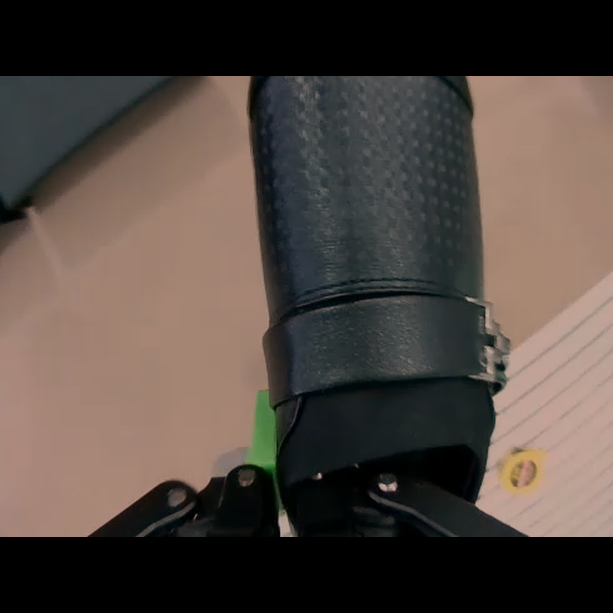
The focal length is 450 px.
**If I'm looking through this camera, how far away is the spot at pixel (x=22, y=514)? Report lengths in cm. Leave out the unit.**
40.6

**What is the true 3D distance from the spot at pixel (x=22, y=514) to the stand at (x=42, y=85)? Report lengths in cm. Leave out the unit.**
45.0

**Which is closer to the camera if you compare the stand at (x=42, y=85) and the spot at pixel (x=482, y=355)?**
spot at pixel (x=482, y=355)

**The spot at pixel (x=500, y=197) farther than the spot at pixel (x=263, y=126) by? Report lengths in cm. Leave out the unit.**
25.6

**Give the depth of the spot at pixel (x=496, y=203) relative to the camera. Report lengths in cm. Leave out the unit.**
38.0

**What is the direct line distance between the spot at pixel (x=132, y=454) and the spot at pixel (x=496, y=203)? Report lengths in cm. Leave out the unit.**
41.2

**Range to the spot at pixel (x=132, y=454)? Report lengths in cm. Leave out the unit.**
39.9

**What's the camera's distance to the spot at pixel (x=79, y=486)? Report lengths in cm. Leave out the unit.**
40.2

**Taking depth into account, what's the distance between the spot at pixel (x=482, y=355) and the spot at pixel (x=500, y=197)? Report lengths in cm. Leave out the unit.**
31.8

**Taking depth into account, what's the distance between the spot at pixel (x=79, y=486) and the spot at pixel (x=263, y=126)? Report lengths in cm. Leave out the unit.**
42.7

